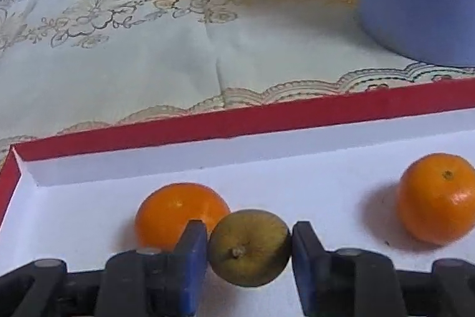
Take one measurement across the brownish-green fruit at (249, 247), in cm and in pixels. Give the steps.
Real size ≈ 2.4 cm
Opposite edges: (249, 209), (249, 286)
Size in the image = 286 − 209 = 77 px
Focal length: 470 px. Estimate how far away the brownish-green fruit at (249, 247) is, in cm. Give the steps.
Depth = focal length × real size ÷ size in the image = 470 × 2.4 ÷ 77 = 14.6 cm
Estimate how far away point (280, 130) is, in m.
0.260
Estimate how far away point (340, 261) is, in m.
0.106
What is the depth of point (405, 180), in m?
0.208
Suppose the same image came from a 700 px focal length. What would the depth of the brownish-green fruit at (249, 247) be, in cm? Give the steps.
Depth = focal length × real size ÷ size in the image = 700 × 2.4 ÷ 77 = 21.8 cm
